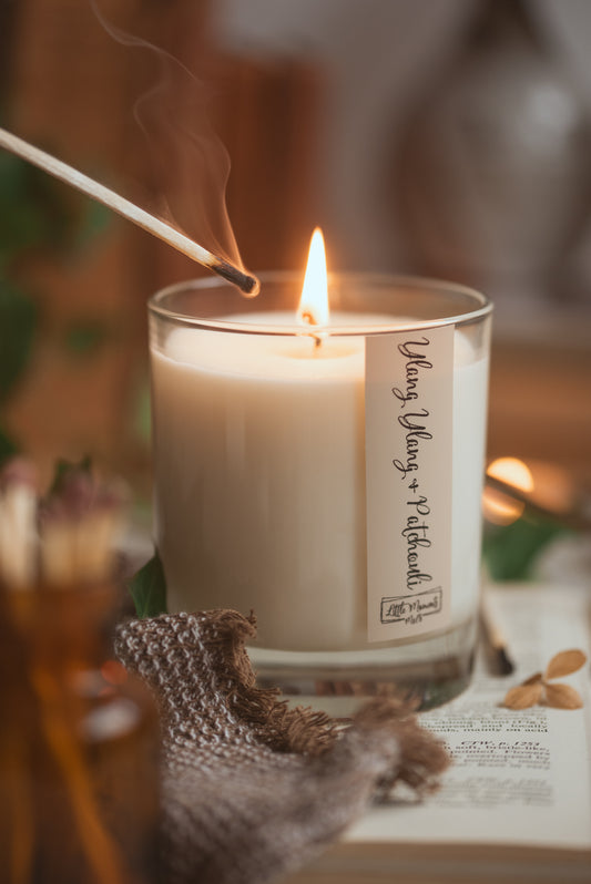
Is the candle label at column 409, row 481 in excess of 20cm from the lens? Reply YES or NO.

YES

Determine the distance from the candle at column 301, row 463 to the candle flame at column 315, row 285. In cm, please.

About 4.9cm

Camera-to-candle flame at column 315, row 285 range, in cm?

About 35.5cm

